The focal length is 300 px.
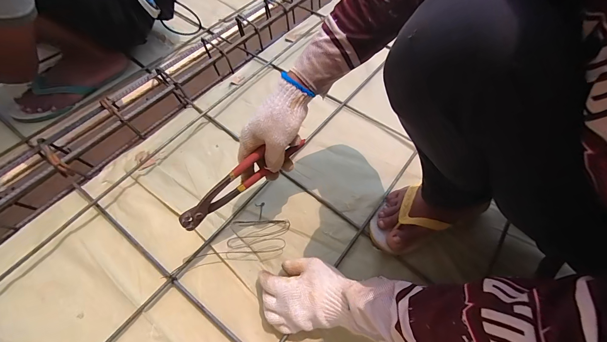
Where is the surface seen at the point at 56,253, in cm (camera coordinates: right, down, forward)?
(-43.9, 14.6, 53.0)

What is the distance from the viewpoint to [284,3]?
1090mm

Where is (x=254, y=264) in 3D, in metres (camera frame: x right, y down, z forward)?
(-0.085, 0.161, 0.512)

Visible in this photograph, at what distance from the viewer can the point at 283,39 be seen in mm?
929

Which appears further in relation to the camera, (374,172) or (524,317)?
(374,172)

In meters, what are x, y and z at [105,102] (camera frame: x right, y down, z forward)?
(-0.450, -0.156, 0.675)

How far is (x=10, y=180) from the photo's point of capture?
24.90 inches

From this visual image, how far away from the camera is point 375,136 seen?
27.56 inches

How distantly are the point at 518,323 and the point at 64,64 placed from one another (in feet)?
3.131

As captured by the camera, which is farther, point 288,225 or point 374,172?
point 374,172

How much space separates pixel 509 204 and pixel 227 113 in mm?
597

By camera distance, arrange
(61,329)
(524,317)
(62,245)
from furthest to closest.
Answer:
(62,245) → (61,329) → (524,317)

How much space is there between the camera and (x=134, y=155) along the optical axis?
66.9 cm

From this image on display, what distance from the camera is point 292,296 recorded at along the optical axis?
404 mm

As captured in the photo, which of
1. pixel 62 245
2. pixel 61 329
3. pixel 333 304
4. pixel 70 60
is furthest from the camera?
pixel 70 60

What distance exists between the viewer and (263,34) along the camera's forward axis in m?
0.985

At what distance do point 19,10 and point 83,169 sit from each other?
1.202 ft

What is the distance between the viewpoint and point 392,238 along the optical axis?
0.511m

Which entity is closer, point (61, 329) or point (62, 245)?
point (61, 329)

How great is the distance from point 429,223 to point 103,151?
0.749m

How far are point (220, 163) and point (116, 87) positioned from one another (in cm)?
38.6

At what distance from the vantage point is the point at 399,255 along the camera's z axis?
1.727 ft

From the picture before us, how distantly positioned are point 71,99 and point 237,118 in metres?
0.409
